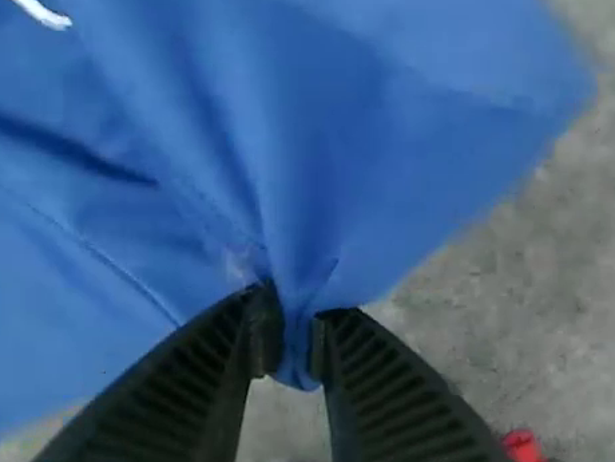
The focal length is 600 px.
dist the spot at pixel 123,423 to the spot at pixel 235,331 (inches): 1.3
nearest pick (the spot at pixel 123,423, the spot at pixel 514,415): spot at pixel 123,423
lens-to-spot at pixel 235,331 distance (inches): 4.6
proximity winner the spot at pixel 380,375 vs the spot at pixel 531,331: spot at pixel 380,375
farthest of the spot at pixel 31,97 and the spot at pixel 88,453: spot at pixel 31,97
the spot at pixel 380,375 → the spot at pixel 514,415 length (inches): 7.6
